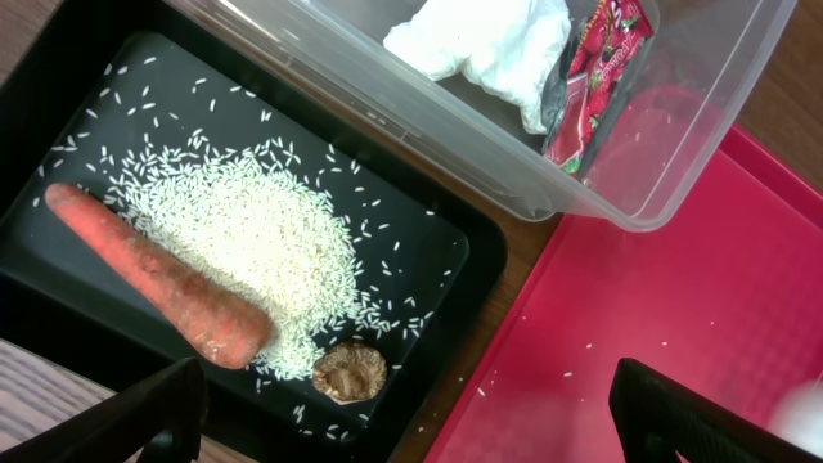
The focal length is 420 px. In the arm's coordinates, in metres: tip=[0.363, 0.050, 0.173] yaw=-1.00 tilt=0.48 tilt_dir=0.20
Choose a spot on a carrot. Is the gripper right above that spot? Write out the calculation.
Carrot: pixel (224, 326)
Spot straight below the gripper: (359, 279)
Offset right in the image ≈ -0.075 m
Offset up in the image ≈ -0.020 m
Image right, in the arm's axes = (cos(yaw), sin(yaw)) = (cos(-1.00), sin(-1.00)) = (0.540, -0.841)
Image up, in the arm's axes = (-sin(yaw), cos(yaw)) = (0.841, 0.540)
Move = offset right × image right + offset up × image up = -0.075 × (0.540, -0.841) + (-0.020) × (0.841, 0.540) = (-0.057, 0.052) m
New position = tip + move = (0.363, 0.050) + (-0.057, 0.052) = (0.306, 0.102) m
Distance to move = √((-0.057)² + 0.052²) = 0.077 m
Lined up (within 0.02 m)? 0.077 ≥ 0.02, so no
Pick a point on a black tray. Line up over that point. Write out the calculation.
Black tray: pixel (75, 315)
Spot straight below the gripper: (359, 279)
Offset right in the image ≈ -0.164 m
Offset up in the image ≈ -0.019 m
Image right, in the arm's axes = (cos(yaw), sin(yaw)) = (cos(-1.00), sin(-1.00)) = (0.540, -0.841)
Image up, in the arm's axes = (-sin(yaw), cos(yaw)) = (0.841, 0.540)
Move = offset right × image right + offset up × image up = -0.164 × (0.540, -0.841) + (-0.019) × (0.841, 0.540) = (-0.105, 0.128) m
New position = tip + move = (0.363, 0.050) + (-0.105, 0.128) = (0.258, 0.178) m
Distance to move = √((-0.105)² + 0.128²) = 0.166 m
Lined up already (within 0.02 m)? 0.166 ≥ 0.02, so no
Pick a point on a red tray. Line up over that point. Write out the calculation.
Red tray: pixel (692, 297)
Spot straight below the gripper: (359, 279)
Offset right in the image ≈ 0.259 m
Offset up in the image ≈ -0.017 m
Image right, in the arm's axes = (cos(yaw), sin(yaw)) = (cos(-1.00), sin(-1.00)) = (0.540, -0.841)
Image up, in the arm's axes = (-sin(yaw), cos(yaw)) = (0.841, 0.540)
Move = offset right × image right + offset up × image up = 0.259 × (0.540, -0.841) + (-0.017) × (0.841, 0.540) = (0.126, -0.227) m
New position = tip + move = (0.363, 0.050) + (0.126, -0.227) = (0.489, -0.177) m
Distance to move = √(0.126² + (-0.227)²) = 0.260 m
Lined up already (within 0.02 m)? 0.260 ≥ 0.02, so no
